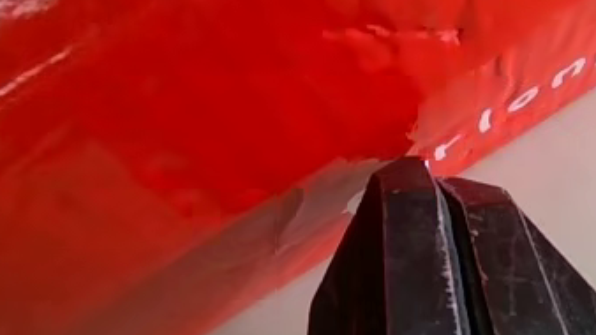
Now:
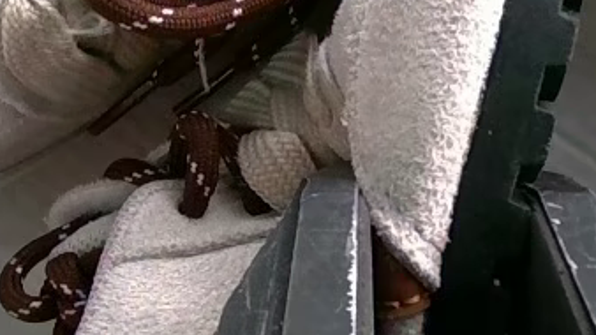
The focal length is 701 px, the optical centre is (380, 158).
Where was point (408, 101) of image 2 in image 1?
out of view
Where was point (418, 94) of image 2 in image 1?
out of view
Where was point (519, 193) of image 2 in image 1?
on the gripper
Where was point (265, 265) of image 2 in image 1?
on the gripper
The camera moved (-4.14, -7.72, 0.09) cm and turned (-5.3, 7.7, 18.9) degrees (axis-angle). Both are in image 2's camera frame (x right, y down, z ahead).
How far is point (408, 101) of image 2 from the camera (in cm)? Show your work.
In image 1: out of view, so can't triangulate
Depth by eye ≈ 7.9 cm
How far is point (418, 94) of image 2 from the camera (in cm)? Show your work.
In image 1: out of view, so can't triangulate
Depth by eye ≈ 7.8 cm
